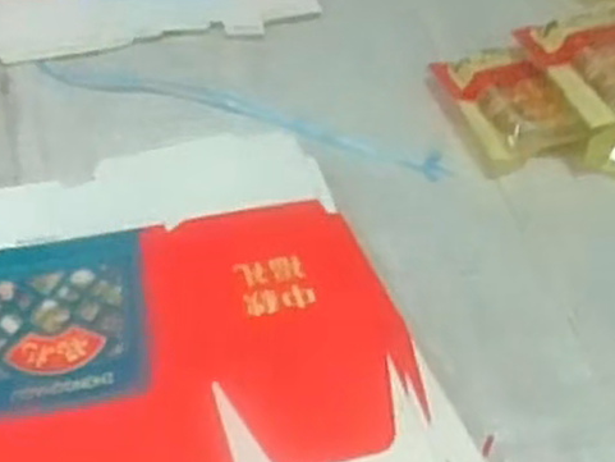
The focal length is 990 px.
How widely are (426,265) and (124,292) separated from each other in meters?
0.19

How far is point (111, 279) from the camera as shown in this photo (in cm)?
57.9

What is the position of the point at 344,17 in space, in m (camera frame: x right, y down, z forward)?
(0.028, -0.166, 0.773)

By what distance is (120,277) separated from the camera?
0.58 meters

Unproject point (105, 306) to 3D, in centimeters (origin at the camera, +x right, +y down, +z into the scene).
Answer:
(-11.7, 4.4, 56.7)

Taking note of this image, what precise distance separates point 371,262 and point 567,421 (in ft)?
0.48

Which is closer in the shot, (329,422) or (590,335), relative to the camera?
(329,422)

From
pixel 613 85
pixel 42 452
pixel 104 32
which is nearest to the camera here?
pixel 42 452

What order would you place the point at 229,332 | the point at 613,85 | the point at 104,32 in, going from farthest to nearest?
the point at 104,32
the point at 613,85
the point at 229,332

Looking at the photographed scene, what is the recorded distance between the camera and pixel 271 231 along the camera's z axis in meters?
0.62

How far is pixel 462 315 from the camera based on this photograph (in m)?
0.61

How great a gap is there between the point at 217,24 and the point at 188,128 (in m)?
0.12

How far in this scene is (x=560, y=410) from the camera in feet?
1.87

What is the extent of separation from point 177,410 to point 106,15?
361mm

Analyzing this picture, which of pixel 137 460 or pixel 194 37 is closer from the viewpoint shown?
pixel 137 460

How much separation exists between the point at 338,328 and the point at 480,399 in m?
0.09

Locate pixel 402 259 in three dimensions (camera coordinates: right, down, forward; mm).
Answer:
(59, 18, 633)

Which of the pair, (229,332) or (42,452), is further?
(229,332)

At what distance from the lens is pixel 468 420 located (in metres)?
0.56

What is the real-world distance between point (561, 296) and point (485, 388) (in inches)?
3.40

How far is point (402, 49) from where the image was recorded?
2.476 ft

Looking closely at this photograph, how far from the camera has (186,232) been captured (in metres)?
0.61

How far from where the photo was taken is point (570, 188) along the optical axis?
0.68 m
